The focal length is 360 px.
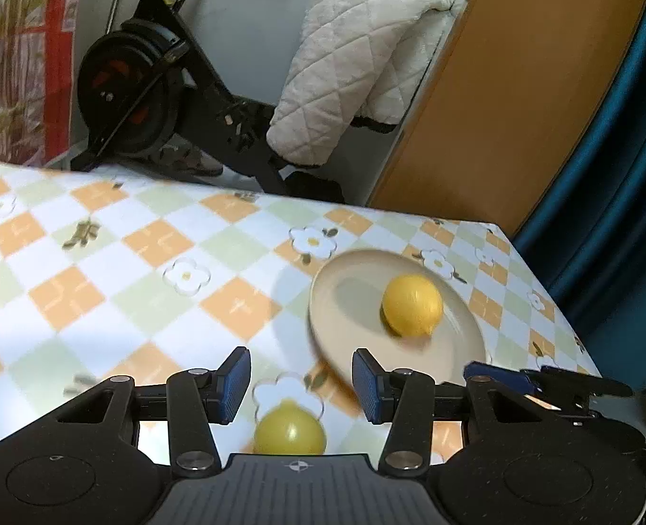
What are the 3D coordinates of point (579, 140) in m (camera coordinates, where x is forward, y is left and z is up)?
(0.535, -0.509, 0.241)

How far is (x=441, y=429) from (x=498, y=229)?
0.517 metres

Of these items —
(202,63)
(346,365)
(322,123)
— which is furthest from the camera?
(202,63)

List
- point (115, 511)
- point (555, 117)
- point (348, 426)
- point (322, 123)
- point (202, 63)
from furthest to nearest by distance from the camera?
point (202, 63)
point (322, 123)
point (555, 117)
point (348, 426)
point (115, 511)

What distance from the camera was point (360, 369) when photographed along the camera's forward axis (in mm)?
139

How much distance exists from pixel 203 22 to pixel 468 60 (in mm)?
1027

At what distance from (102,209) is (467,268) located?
0.487 metres

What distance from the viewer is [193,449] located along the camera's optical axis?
0.196 ft

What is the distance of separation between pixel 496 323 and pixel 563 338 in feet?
0.545

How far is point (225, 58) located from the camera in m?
1.134

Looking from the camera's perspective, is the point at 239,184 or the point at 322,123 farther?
the point at 239,184

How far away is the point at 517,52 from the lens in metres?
0.472

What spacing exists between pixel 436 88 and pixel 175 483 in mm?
656

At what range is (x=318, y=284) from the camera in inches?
13.21

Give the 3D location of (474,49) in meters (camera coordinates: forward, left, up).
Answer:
(0.492, -0.266, 0.367)

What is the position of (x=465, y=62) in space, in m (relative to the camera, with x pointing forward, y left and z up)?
(0.511, -0.252, 0.347)

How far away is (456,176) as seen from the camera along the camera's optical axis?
65.1 cm

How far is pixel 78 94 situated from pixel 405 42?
1.115m

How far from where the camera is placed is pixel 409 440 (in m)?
0.067

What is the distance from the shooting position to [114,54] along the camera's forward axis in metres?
0.862

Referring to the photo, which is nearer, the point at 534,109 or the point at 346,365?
the point at 346,365

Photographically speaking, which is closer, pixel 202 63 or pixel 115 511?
pixel 115 511

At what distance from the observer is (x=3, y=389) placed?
0.166 metres
